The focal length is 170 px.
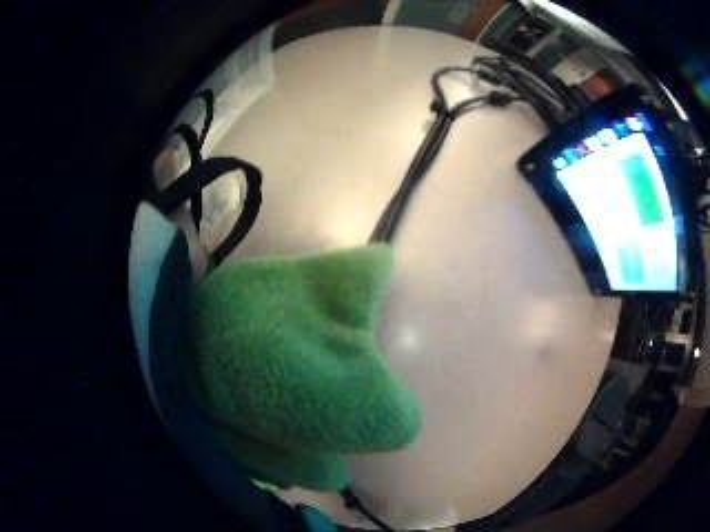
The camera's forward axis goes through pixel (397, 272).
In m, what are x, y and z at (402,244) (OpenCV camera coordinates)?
(0.002, -0.012, 0.075)

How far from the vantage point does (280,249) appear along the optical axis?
6.6 cm

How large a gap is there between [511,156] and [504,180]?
2.9cm

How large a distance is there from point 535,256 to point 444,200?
6.5cm

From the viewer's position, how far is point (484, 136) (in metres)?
0.087

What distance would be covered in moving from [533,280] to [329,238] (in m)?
0.112

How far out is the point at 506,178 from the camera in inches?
3.33

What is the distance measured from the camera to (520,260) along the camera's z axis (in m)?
0.081

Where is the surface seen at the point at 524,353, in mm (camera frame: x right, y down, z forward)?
(76, 49, 78)

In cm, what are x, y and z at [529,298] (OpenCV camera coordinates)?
(7.6, 1.5, 8.0)

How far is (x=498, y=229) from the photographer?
8.1cm

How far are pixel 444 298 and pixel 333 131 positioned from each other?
0.110 metres

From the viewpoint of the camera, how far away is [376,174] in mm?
75

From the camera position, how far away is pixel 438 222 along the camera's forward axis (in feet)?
0.255

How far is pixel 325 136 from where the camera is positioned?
73mm

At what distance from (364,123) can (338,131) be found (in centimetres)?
1.7

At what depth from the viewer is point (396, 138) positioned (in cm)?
7.8

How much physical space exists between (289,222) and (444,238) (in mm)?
73
